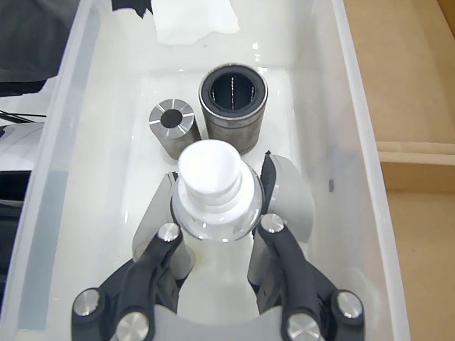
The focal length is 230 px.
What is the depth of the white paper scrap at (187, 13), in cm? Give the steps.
Physical size ≈ 7.1 cm
Edge pixels: (154, 20), (231, 6)
Apparent size = sqrt((231 - 154)^2 + (20 - 6)^2) = 78 px
Depth = focal length * physical size / apparent size = 230 * 7.1 / 78 = 20.9 cm
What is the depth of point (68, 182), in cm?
14.9
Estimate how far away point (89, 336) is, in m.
0.062
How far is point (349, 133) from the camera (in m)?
0.137
